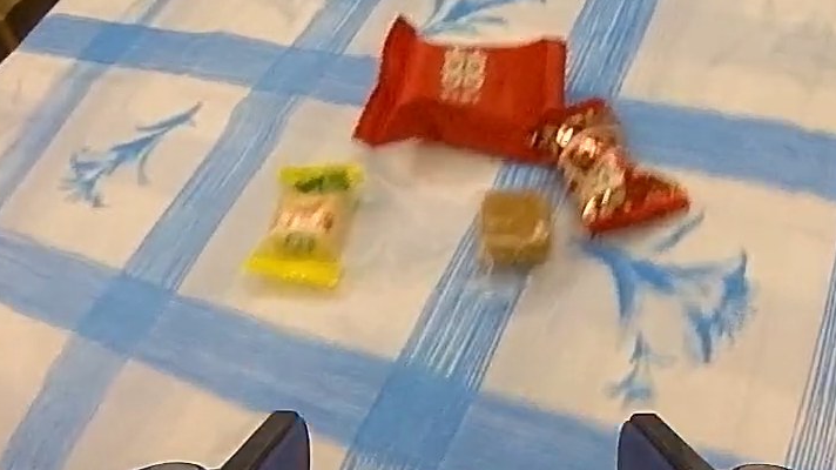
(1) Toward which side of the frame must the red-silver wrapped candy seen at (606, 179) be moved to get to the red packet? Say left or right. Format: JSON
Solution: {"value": "left"}
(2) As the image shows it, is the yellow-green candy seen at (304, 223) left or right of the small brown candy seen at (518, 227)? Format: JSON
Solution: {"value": "left"}
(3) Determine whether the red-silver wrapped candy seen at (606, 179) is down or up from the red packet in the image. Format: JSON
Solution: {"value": "down"}
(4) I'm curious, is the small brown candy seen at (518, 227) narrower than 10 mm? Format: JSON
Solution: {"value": false}
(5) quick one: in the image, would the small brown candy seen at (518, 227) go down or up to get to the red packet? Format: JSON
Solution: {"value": "up"}
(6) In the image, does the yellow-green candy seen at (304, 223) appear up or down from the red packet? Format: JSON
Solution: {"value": "down"}
